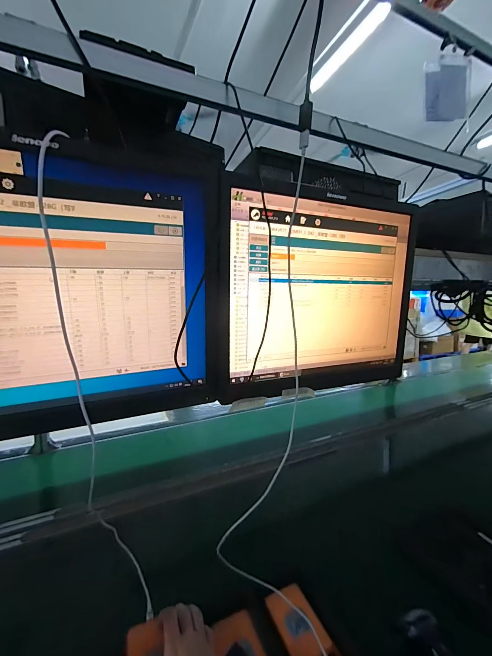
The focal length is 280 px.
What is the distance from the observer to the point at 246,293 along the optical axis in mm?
404

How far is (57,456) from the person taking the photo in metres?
1.234

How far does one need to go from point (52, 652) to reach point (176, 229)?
35.35 inches

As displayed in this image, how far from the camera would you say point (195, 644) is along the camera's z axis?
1.382ft

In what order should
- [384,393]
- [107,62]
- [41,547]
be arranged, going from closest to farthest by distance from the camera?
[107,62]
[41,547]
[384,393]

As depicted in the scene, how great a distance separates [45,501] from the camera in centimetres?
109.1

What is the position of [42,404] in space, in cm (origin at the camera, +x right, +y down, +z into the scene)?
(-23.3, 8.8, 32.5)

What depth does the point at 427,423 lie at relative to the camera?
2.037 meters

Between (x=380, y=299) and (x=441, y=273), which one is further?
(x=441, y=273)

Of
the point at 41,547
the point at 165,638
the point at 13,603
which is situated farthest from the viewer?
the point at 41,547

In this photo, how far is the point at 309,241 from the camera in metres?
0.431

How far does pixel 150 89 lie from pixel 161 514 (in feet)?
3.195

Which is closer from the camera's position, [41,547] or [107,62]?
[107,62]

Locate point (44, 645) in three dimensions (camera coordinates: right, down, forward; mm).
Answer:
(-424, 670, 597)

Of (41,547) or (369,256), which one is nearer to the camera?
(369,256)

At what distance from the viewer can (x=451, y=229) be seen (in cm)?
80.7

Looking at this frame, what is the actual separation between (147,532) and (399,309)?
2.842 ft

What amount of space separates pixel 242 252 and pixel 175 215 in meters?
0.099

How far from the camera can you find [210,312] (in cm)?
39.2

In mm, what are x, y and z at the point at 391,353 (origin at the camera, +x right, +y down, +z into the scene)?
(275, 49, 537)

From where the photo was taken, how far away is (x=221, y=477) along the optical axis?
3.152ft

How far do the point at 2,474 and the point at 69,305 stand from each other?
127.9 cm

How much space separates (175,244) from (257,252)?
0.115 m
